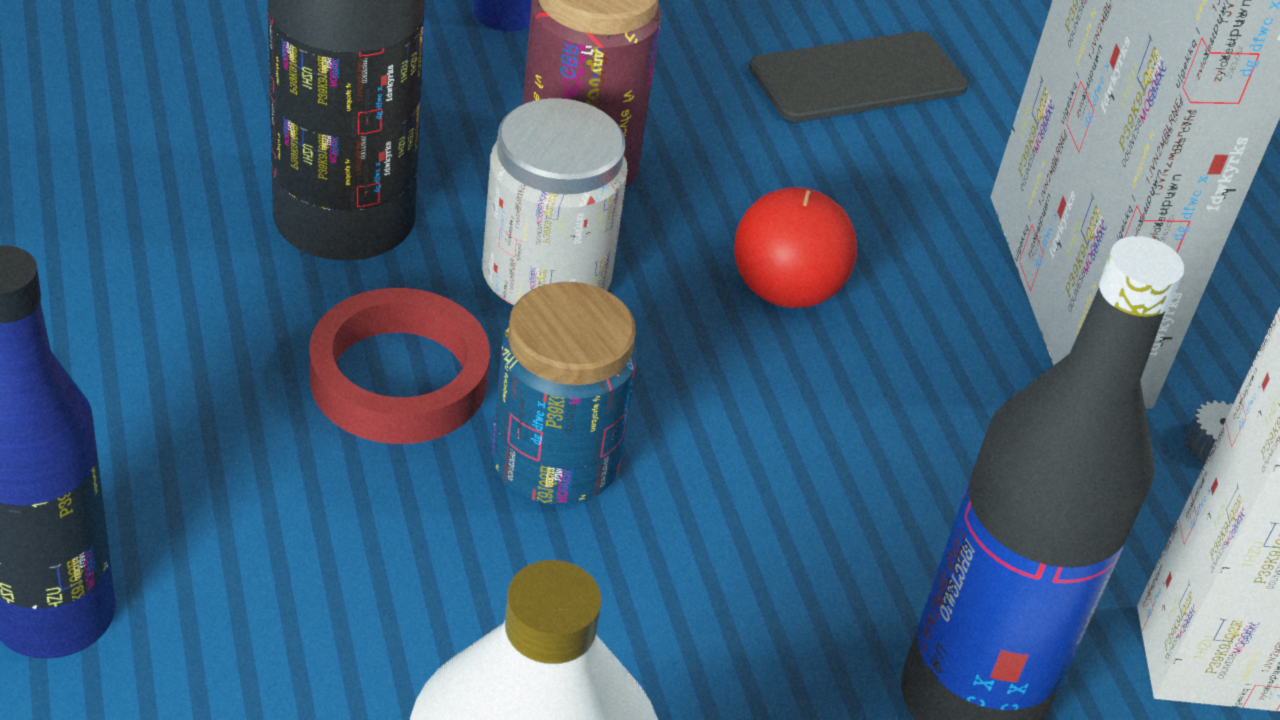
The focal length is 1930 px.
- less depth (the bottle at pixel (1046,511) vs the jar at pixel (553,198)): The bottle.
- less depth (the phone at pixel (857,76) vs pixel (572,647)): Pixel (572,647).
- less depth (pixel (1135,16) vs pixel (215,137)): Pixel (1135,16).
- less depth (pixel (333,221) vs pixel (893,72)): Pixel (333,221).
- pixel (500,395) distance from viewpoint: 102.4 centimetres.
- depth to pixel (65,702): 93.0 centimetres.
